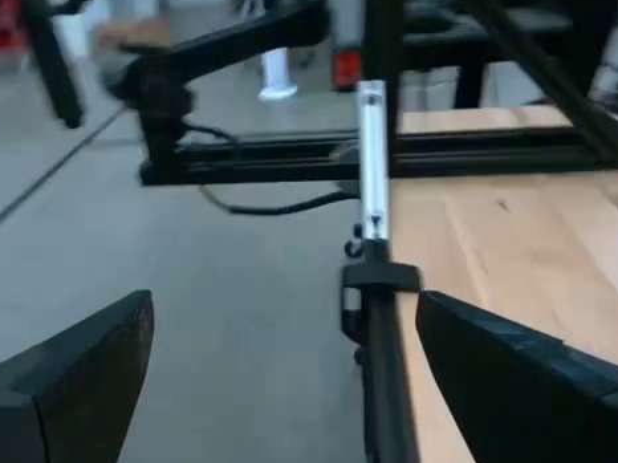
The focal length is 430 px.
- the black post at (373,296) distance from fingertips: 9.1 inches
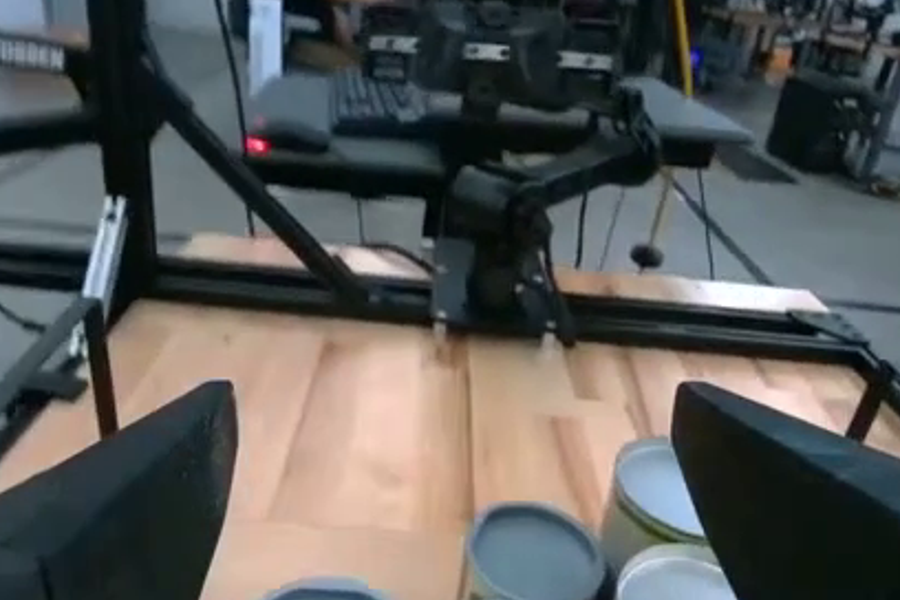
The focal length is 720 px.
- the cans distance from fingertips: 9.8 inches
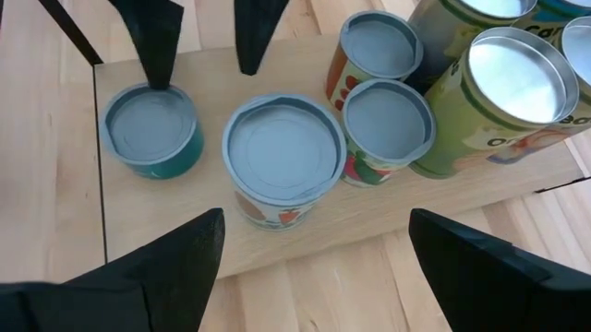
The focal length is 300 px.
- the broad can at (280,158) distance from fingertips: 2.2 inches
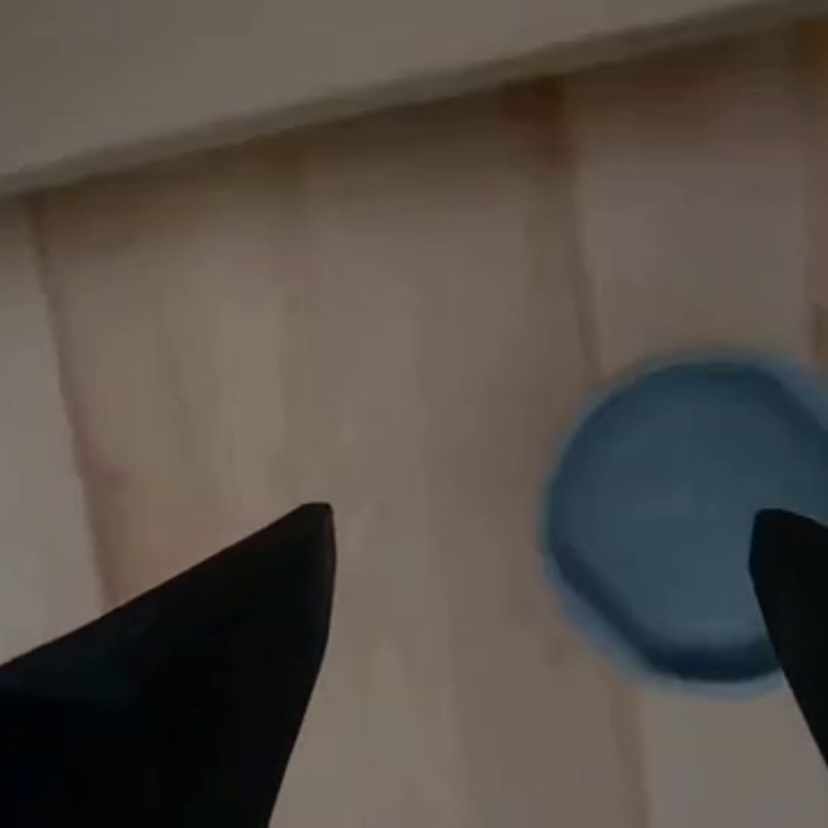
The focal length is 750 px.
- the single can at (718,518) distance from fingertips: 2.1 inches
